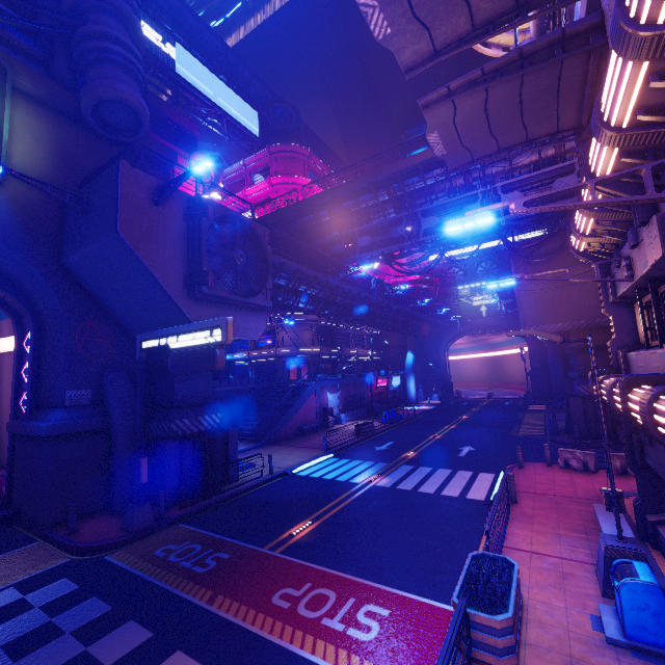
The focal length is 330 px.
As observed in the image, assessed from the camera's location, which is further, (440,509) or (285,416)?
(285,416)

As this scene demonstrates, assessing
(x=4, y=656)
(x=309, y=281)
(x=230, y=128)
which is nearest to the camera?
(x=4, y=656)

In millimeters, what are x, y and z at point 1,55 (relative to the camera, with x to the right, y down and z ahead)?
(-13079, -10944, 13141)

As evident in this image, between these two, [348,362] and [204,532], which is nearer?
[204,532]

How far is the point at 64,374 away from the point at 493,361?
81182mm

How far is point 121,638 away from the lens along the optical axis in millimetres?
7230

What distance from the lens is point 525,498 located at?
13.1 metres

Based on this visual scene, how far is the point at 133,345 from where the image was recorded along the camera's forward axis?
16.5 meters

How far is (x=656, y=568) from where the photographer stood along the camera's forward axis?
8.23m

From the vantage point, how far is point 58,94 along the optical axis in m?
14.7

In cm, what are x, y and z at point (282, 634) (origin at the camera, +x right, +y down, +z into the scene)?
(-107, 644, 709)

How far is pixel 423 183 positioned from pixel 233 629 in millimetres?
23955

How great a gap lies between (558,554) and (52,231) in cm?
2156

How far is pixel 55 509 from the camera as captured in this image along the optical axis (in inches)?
509

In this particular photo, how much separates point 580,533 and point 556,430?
1622 centimetres

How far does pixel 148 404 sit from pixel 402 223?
1956cm

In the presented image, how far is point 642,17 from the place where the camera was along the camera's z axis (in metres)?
3.54

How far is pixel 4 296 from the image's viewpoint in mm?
15719

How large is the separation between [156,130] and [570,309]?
43.7 m

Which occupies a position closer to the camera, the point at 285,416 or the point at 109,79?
the point at 109,79

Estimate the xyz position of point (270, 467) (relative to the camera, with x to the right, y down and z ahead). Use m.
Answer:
(-3.39, 7.37, 18.22)

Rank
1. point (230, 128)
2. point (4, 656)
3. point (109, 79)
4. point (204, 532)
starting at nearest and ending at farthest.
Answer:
point (4, 656) < point (204, 532) < point (109, 79) < point (230, 128)

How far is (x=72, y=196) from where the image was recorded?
14117 millimetres
